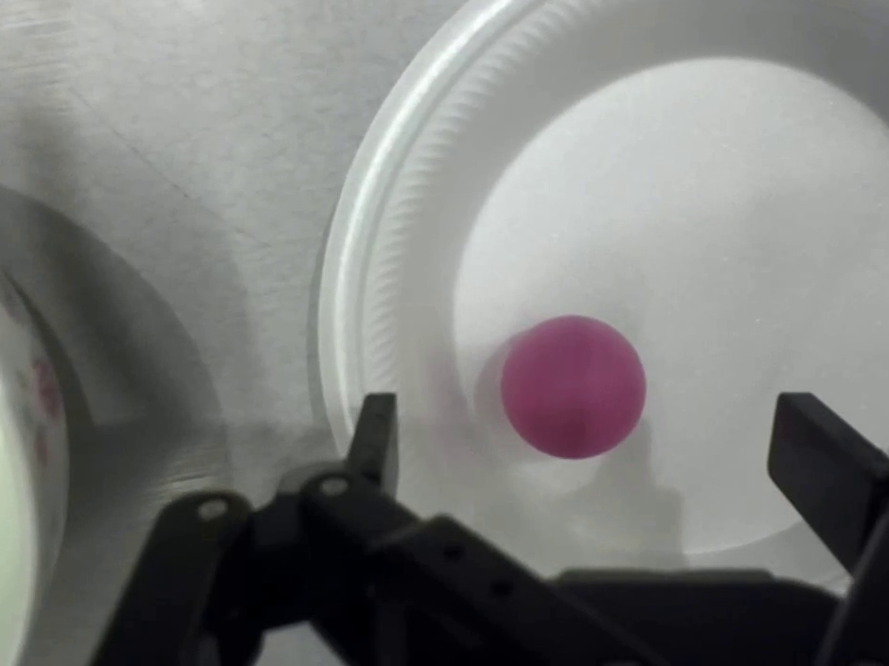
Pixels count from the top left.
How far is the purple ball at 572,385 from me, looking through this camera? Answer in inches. About 7.5 inches
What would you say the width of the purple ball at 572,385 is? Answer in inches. About 1.6 inches
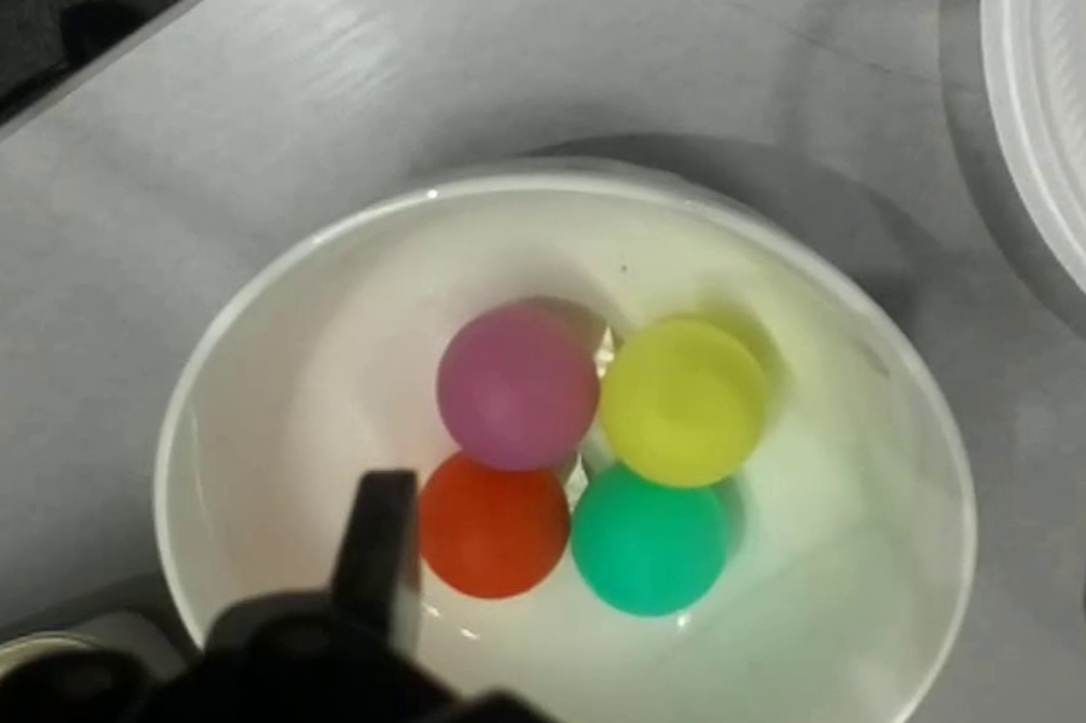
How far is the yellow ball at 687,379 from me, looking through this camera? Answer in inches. About 11.5 inches
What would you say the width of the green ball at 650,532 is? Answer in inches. About 1.5 inches
